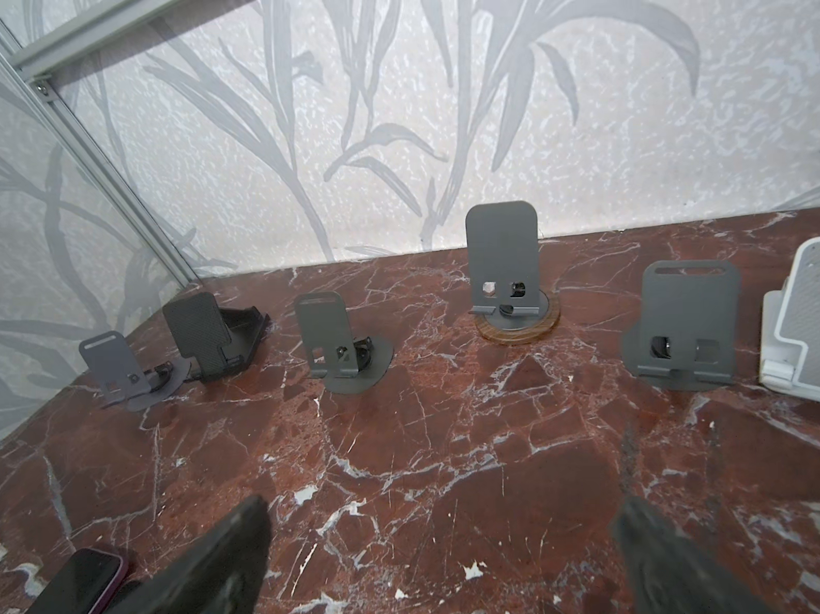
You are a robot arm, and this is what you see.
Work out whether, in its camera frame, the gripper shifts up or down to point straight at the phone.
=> Direction: down.
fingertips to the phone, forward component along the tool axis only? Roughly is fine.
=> 96 millimetres forward.
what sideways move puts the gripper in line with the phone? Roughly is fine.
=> Roughly 289 millimetres to the left for the phone.
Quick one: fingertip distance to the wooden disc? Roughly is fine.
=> I'd put it at 282 millimetres.
